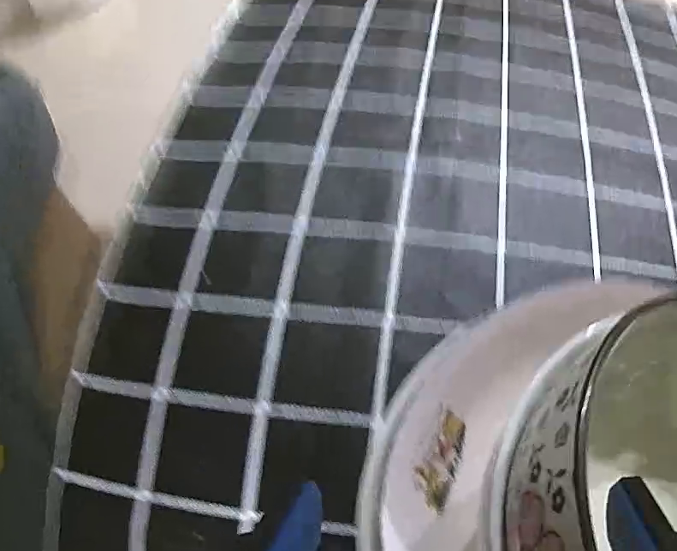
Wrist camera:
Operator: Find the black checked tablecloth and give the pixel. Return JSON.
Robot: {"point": [538, 156]}
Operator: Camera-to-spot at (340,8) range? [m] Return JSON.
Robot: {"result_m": 0.347}
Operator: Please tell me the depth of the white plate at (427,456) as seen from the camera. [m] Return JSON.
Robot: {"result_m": 0.156}
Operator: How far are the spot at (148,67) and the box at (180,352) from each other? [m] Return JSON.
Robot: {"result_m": null}
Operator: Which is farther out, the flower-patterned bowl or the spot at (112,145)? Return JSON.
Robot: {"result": "spot at (112,145)"}
